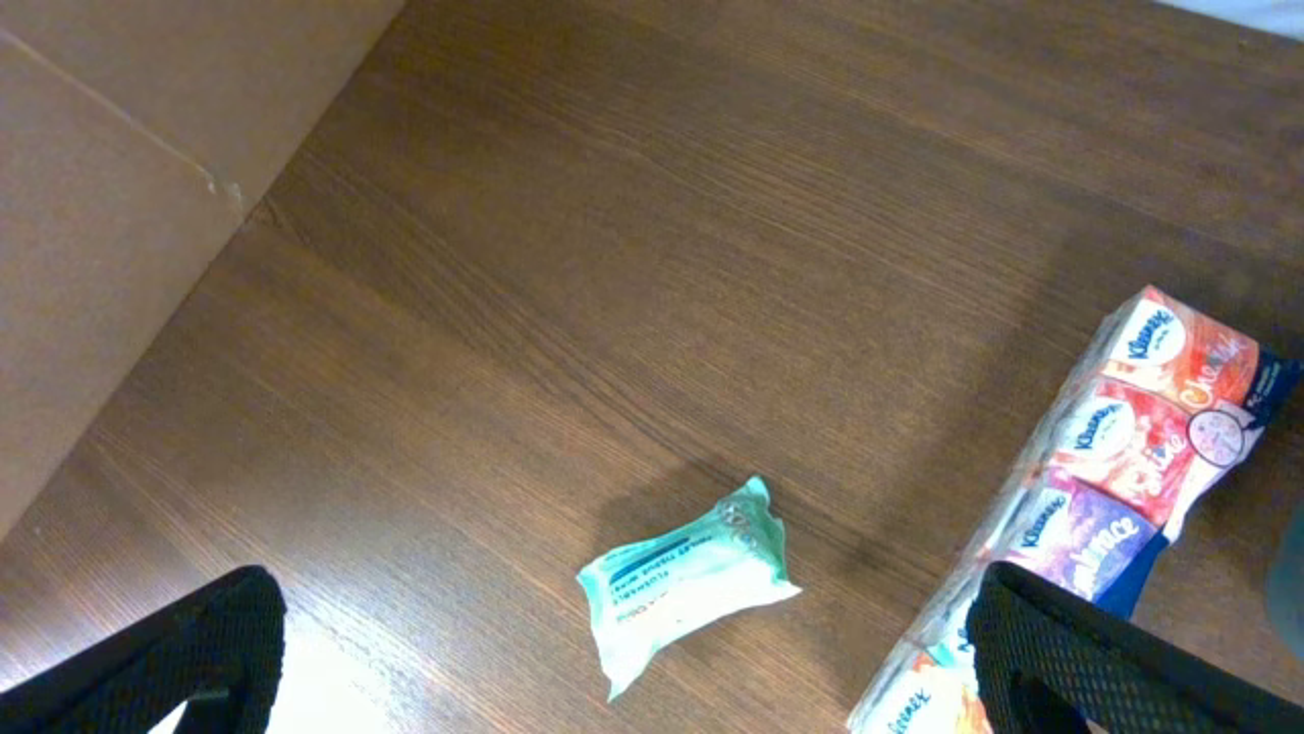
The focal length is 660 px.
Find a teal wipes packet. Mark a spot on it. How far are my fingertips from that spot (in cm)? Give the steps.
Where the fingertips would meet: pixel (646, 603), depth ≈ 9.5 cm
Teal wipes packet: pixel (677, 580), depth ≈ 34.4 cm
Forward = object depth − fingertip depth = 34.4 − 9.5 = 24.9 cm
Right of the fingertips ≈ 1.3 cm
Down from the fingertips ≈ 7.6 cm
Distance = √(forward² + right² + down²) = √(24.9² + 1.3² + 7.6²) = 26.1 cm
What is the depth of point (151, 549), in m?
0.452
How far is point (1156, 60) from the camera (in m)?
0.419
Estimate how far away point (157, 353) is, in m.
0.499
